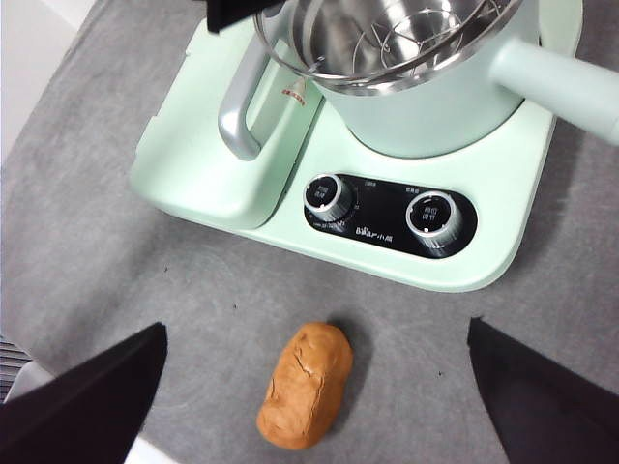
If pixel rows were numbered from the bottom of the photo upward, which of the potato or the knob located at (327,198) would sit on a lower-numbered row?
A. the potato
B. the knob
A.
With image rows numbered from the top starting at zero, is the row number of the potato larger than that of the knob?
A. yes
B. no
A.
